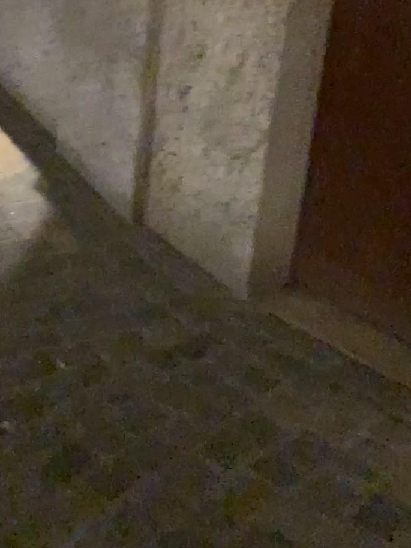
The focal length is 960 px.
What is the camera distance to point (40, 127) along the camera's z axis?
3251 mm

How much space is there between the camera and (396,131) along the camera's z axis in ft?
7.24

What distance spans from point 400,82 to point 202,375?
31.5 inches

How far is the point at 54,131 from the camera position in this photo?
3162 millimetres

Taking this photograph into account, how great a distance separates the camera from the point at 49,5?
10.0ft

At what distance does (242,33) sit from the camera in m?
2.27

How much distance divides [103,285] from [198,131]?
469 millimetres

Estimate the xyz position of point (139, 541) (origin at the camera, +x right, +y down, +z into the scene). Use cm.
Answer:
(-12, 47, 176)

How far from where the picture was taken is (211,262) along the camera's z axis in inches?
101

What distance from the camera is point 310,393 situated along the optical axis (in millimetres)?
2170

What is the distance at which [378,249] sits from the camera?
235 cm

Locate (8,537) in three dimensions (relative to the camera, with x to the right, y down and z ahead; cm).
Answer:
(-35, 46, 174)

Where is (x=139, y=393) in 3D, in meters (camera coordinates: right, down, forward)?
(-0.14, 0.26, 2.12)

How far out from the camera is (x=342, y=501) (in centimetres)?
189
